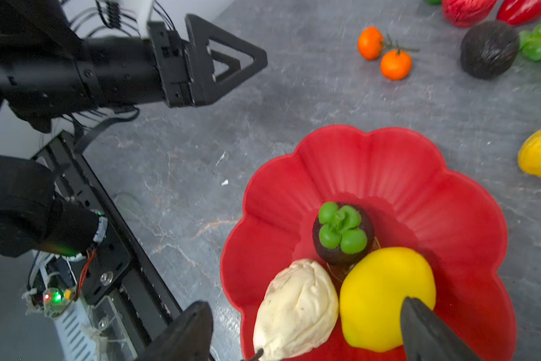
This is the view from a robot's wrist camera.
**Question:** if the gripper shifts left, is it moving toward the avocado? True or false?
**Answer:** False

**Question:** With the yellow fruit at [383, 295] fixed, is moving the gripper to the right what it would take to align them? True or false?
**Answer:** True

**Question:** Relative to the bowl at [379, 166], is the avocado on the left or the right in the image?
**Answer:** Right

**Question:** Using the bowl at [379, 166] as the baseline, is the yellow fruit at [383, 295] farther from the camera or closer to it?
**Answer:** Closer

